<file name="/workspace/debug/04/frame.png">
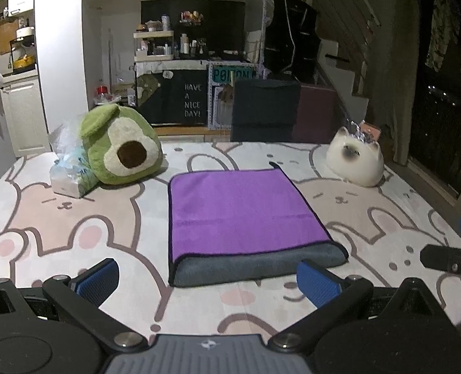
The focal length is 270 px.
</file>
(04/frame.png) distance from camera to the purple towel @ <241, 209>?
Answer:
Looks like 522 millimeters.
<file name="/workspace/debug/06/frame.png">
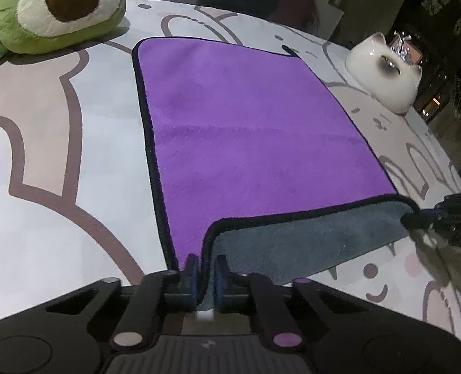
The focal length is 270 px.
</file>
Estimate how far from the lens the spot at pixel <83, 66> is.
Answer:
Maybe 236 millimeters.
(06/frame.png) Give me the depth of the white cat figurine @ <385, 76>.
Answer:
Looks like 434 millimeters.
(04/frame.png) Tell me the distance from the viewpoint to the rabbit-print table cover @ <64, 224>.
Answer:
I'd say 438 millimeters.
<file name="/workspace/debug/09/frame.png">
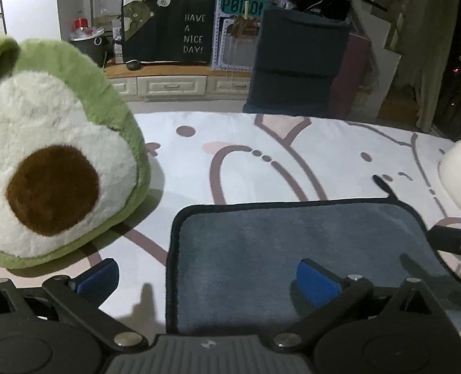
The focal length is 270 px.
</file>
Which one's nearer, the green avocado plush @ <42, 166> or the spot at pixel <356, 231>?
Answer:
The green avocado plush @ <42, 166> is nearer the lens.
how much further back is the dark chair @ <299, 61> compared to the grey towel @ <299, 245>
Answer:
Looks like 692 millimeters.
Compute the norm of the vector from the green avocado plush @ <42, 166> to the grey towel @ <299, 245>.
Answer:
I get 208 millimeters.
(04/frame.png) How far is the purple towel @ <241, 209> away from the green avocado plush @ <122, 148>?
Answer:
Around 281 millimeters, point to point.
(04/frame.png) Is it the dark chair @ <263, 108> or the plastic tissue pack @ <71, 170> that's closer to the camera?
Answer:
The plastic tissue pack is in front.
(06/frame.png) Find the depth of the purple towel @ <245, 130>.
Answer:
It's 248 millimeters away.
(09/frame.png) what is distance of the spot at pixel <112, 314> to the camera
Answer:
About 167 millimeters.
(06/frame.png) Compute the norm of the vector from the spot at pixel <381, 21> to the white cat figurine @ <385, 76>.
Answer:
About 2640 millimeters, straight-line.
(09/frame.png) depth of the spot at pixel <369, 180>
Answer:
Close to 318 millimeters.
